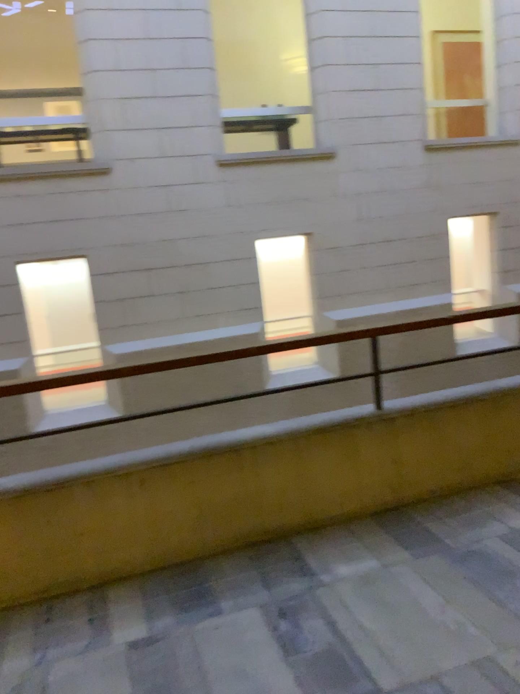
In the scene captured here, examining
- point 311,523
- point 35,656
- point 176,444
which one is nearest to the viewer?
point 35,656

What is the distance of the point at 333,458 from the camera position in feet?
9.38

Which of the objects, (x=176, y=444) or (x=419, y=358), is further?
(x=419, y=358)

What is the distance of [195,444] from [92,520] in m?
0.55

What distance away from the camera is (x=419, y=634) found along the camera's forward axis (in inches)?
78.1

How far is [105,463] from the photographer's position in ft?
8.41

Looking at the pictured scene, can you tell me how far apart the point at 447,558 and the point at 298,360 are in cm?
110

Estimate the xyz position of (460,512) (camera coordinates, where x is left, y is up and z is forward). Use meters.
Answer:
(-0.96, -0.82, 2.75)

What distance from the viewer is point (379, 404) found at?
9.88ft

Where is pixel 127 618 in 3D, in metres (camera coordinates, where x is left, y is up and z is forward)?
(0.51, -1.09, 2.25)

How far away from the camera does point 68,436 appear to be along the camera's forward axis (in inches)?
105

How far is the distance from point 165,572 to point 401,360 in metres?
1.56

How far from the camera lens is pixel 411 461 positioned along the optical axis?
118 inches

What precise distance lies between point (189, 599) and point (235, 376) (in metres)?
0.99

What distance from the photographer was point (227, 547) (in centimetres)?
269

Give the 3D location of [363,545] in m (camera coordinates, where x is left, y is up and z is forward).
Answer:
(-0.47, -0.92, 2.58)

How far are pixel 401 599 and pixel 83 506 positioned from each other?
4.47 ft

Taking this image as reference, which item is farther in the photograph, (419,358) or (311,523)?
(419,358)

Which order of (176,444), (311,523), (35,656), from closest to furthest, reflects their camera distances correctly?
(35,656) < (176,444) < (311,523)

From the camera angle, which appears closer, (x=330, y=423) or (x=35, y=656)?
(x=35, y=656)

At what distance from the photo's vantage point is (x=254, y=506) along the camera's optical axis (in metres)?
2.76

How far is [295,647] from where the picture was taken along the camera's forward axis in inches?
78.1

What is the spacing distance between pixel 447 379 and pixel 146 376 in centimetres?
162
